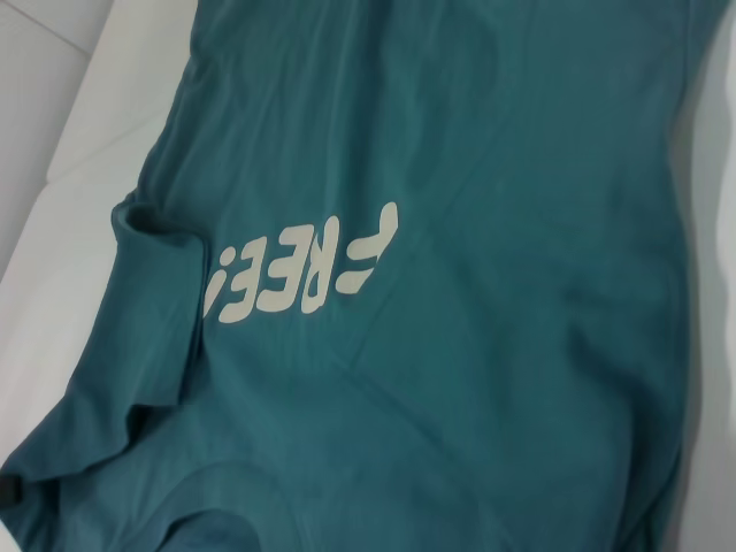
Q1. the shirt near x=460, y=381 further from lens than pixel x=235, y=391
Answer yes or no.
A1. No

